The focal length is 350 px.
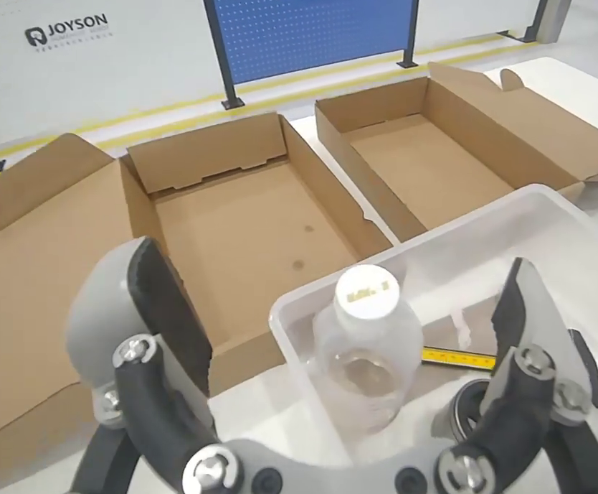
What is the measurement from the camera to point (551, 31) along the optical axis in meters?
2.804

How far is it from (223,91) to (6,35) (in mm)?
1160

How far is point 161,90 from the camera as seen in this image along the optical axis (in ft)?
7.396

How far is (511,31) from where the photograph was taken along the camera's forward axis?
3.005 meters

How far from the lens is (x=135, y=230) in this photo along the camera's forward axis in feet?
1.214

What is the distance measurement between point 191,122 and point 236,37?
0.612 meters

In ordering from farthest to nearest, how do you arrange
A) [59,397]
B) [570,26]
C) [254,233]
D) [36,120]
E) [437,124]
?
[570,26], [36,120], [437,124], [254,233], [59,397]

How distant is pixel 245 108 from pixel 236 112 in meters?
0.070

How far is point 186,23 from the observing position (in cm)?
203.5

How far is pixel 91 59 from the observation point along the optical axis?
1.996m

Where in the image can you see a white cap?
(368, 292)

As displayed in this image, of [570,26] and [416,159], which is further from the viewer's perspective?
[570,26]

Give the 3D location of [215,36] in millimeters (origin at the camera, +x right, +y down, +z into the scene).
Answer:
(-522, -1304, 2142)

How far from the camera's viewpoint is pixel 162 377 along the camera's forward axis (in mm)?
87

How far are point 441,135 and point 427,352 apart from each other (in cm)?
39.0

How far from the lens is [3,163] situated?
2.157m

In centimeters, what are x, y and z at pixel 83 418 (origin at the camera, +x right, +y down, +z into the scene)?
(-15.3, 12.2, 25.4)

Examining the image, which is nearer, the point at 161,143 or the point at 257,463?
the point at 257,463
